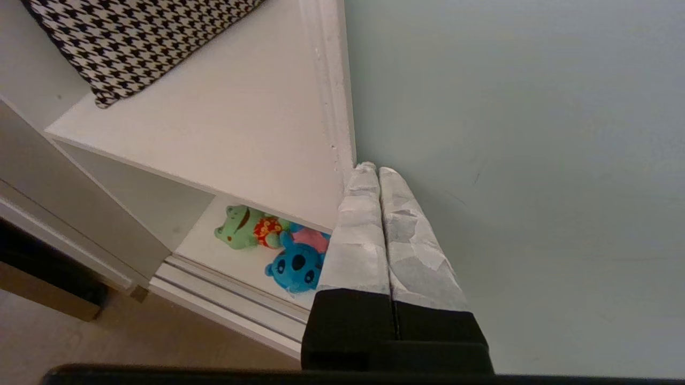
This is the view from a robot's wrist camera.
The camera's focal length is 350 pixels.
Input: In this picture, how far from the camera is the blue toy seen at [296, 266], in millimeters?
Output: Roughly 814 mm from the viewpoint.
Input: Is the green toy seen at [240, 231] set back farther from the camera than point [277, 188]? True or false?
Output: true
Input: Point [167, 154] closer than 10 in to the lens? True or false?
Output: false
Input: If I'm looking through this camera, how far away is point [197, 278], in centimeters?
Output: Point [197, 278] sits about 91 cm away.
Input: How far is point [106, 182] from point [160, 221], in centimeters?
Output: It comes to 19 cm.
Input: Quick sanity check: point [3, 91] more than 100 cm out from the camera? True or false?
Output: false
